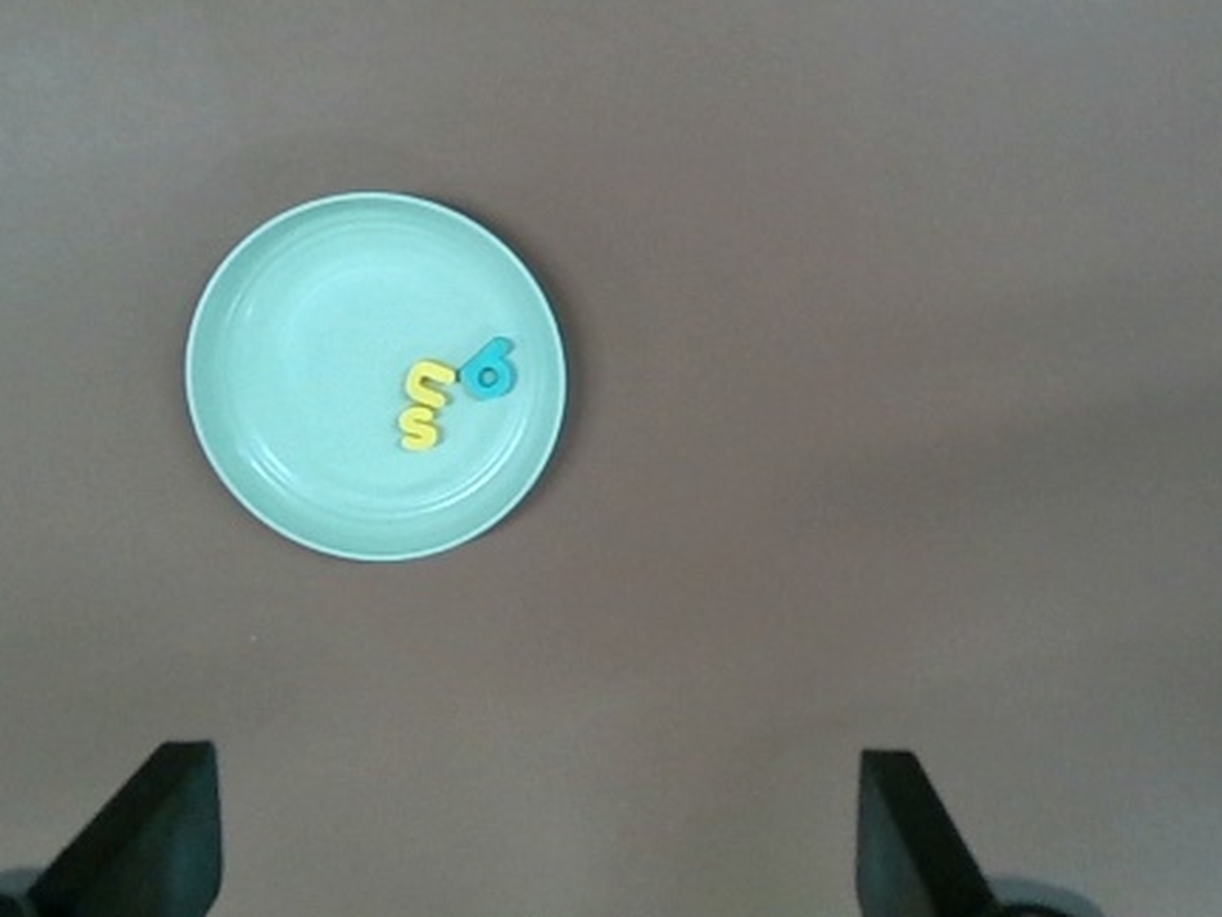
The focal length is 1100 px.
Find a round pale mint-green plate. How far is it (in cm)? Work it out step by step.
Position in the image: (360, 287)
Opposite edges: (188, 376), (564, 376)
Apparent size = 564 - 188 = 376 px
True size ≈ 19.8 cm
Distance from the camera = focal length * true size / apparent size = 1100 * 19.8 / 376 = 57.9 cm
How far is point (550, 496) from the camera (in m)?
0.619
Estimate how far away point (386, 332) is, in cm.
59.4
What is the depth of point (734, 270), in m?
0.597
